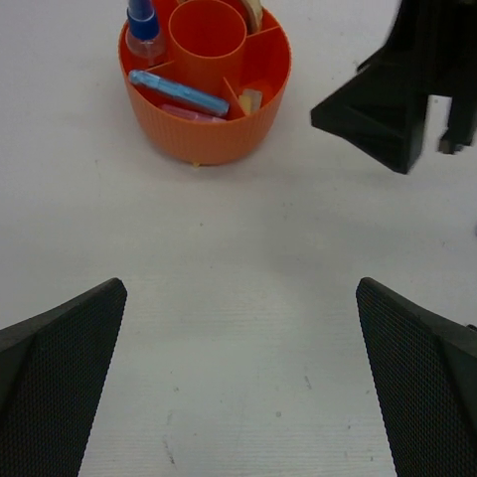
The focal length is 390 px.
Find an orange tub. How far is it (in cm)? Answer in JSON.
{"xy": [215, 59], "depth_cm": 30.2}
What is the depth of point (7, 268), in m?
0.347
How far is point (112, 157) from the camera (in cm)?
39.2
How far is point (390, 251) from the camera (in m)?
0.403
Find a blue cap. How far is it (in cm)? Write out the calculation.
Position in the image: (142, 15)
Endpoints: (128, 20), (157, 20)
Span in the image = 157 - 128 = 29 px
True span ~ 2.1 cm
Distance = focal length * true span / span in the image = 390 * 2.1 / 29 = 28.2 cm
